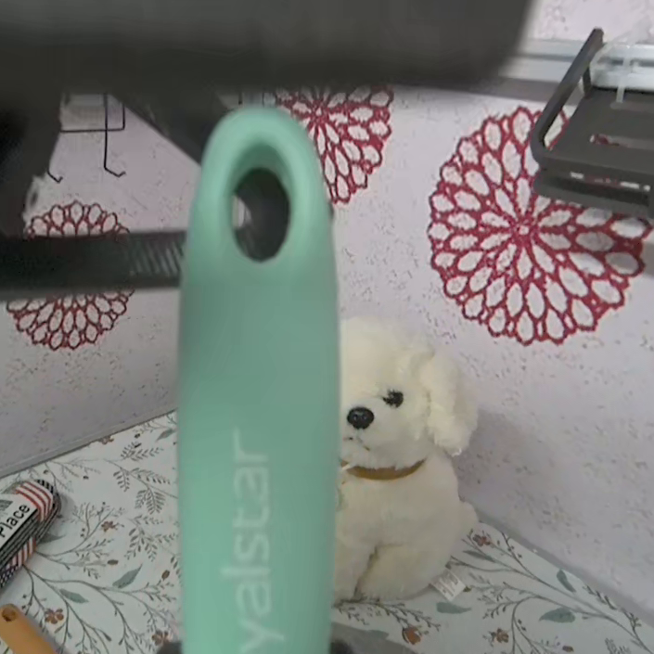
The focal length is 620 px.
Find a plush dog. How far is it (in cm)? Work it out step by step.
Location: (405, 517)
Edge pixels: (403, 597), (411, 335)
Size in the image = √((411 - 403)² + (597 - 335)²) = 262 px
Actual size ≈ 22.0 cm
Distance from the camera = focal length · actual size / size in the image = 620 · 22.0 / 262 = 52.1 cm
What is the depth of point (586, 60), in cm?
46.2
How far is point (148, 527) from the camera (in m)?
0.610
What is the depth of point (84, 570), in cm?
55.4
